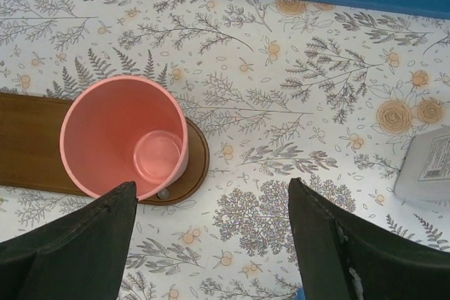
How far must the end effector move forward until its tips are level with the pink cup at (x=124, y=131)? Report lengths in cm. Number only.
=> 13.3
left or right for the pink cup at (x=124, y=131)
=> left
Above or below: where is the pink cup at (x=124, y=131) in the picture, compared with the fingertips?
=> above
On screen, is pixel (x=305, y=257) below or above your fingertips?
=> below
